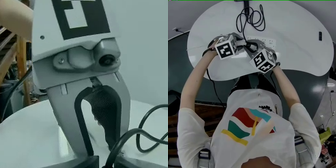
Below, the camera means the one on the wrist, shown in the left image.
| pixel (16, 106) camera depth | 152.5 centimeters. |
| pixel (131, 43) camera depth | 63.0 centimeters. |
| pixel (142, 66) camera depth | 52.9 centimeters. |
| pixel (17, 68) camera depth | 237.2 centimeters. |
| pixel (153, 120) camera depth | 26.6 centimeters. |
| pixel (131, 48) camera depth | 63.1 centimeters. |
